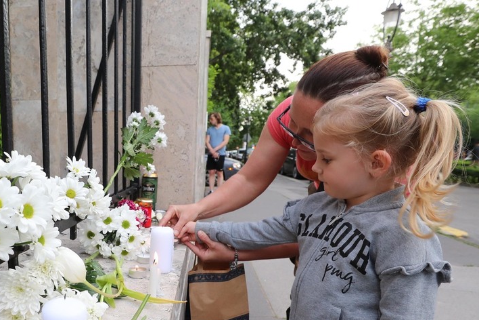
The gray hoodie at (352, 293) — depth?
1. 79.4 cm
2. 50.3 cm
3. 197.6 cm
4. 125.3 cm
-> 1
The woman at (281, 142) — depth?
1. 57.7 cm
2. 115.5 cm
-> 2
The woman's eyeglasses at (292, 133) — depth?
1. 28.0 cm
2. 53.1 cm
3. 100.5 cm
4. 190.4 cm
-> 3
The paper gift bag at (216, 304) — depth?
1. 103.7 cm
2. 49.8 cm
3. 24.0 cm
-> 1
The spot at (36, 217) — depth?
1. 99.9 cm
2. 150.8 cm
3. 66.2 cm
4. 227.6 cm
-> 3
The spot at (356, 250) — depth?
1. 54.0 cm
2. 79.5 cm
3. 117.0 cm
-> 2
